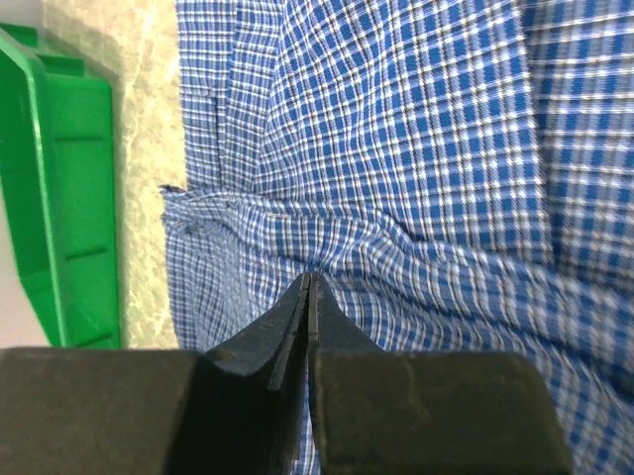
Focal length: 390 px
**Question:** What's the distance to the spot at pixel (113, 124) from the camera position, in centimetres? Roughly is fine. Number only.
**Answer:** 36

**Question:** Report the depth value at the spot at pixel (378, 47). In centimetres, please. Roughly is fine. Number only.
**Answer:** 13

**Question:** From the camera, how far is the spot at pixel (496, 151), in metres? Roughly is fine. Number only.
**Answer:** 0.12

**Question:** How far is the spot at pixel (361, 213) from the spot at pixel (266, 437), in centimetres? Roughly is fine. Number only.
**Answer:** 10

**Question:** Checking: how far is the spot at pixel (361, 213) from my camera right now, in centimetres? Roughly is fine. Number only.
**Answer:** 16

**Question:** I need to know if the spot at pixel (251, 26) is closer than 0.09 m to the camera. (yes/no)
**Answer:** no

